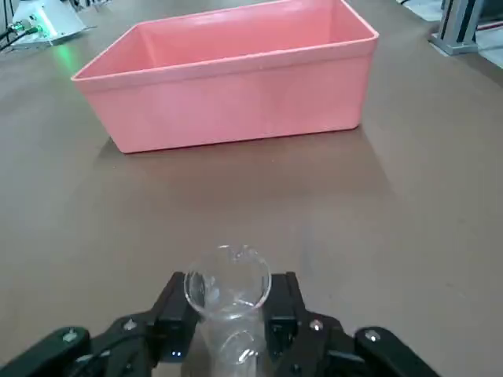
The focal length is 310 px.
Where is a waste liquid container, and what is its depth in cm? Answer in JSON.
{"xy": [236, 95], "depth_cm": 32.6}
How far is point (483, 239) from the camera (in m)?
0.23
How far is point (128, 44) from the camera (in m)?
0.45
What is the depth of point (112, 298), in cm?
23.4
